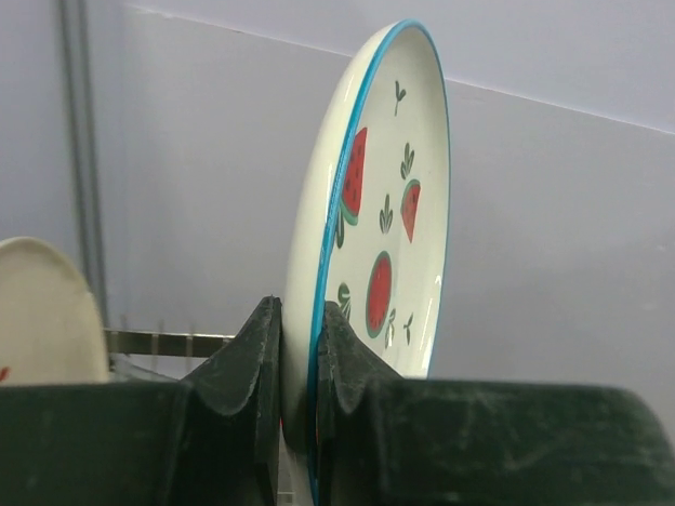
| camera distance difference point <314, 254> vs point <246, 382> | 36 millimeters |
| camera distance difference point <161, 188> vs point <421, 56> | 453 millimeters |
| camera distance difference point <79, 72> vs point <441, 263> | 281 millimeters |
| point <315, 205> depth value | 120 millimeters |
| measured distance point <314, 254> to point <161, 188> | 601 millimeters |
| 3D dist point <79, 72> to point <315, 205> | 604 millimeters |
